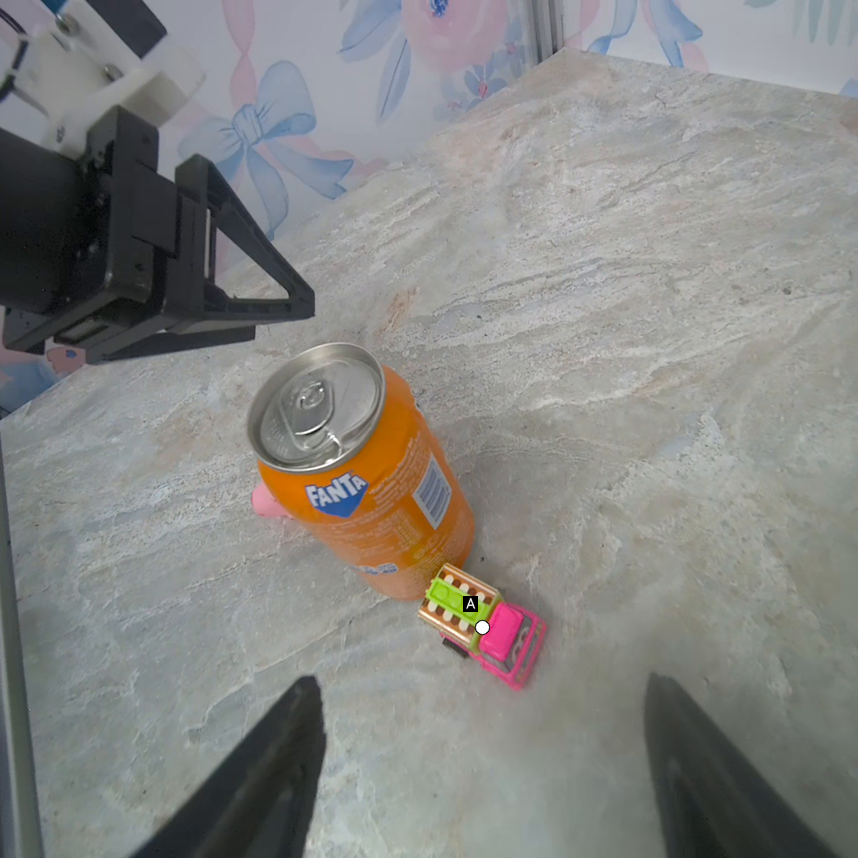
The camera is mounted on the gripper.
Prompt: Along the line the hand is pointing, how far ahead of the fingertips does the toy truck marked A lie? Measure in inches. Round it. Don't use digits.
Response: Three inches

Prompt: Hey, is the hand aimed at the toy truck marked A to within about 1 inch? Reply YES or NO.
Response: NO

